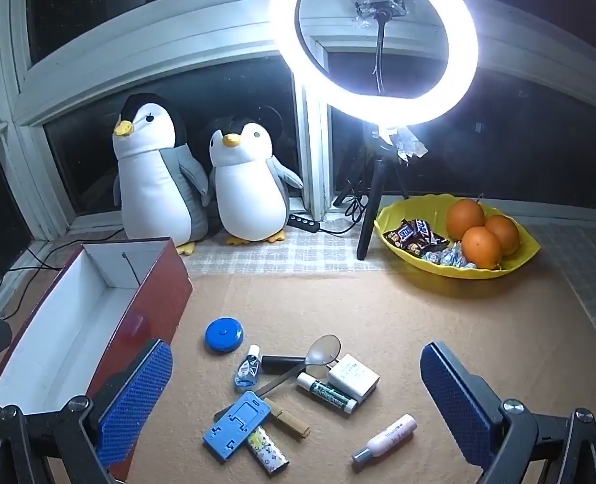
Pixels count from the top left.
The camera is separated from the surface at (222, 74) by 0.463 m.
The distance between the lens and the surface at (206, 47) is 0.383 m.
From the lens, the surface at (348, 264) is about 0.466 m away.
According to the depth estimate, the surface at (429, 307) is 0.379 m from the camera.
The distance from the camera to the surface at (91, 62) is 0.378 m.
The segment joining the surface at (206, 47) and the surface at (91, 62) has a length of 0.247 m.
